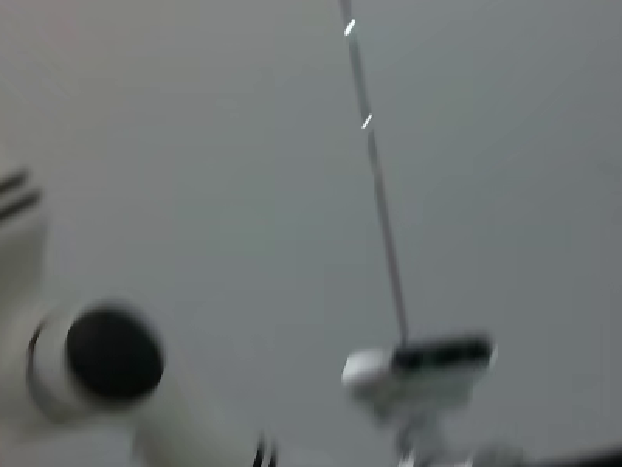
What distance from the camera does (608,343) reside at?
911 mm

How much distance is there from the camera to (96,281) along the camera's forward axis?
894 mm

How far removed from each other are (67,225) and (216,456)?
0.41 m

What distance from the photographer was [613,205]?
3.033ft

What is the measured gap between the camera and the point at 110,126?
35.84 inches

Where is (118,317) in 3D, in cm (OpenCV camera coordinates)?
(-10.1, 4.4, 50.8)

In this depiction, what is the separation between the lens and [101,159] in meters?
0.91

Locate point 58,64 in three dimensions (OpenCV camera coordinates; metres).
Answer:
(-0.239, -0.161, 0.914)

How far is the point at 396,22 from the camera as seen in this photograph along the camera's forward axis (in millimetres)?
937

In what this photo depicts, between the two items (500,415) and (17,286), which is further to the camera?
(500,415)

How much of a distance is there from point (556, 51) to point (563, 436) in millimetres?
384

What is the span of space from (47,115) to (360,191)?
0.996 ft

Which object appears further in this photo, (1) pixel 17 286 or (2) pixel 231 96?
(2) pixel 231 96

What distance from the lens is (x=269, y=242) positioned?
907mm

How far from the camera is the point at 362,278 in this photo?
0.91 metres

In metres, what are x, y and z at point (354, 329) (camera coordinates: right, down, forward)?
(0.042, 0.092, 0.902)

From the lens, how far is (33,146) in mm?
903

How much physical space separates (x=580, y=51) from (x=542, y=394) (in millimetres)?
348

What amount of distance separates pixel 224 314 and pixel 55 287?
6.11 inches

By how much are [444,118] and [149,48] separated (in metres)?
0.30
